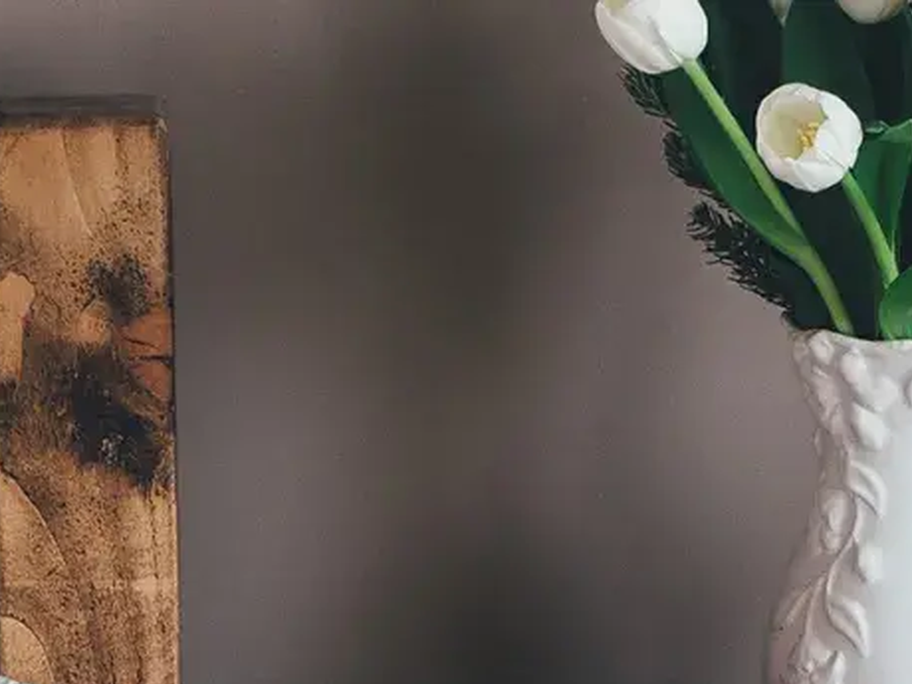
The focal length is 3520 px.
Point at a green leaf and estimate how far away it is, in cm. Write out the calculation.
Pixel: (728, 167)
Edges: (663, 80), (792, 252)
Size in pixels = √((792 - 663)² + (252 - 80)²) = 215 px
Physical size ≈ 7.8 cm
Depth = focal length · physical size / size in pixels = 3520 · 7.8 / 215 = 127.7 cm
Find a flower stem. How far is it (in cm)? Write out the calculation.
Pixel: (770, 195)
Edges: (690, 60), (855, 336)
Size in pixels = √((855 - 690)² + (336 - 60)²) = 322 px
Physical size ≈ 11.8 cm
Depth = focal length · physical size / size in pixels = 3520 · 11.8 / 322 = 129.0 cm
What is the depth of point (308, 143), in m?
1.47
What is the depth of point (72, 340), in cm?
137.4
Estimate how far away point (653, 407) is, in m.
1.52
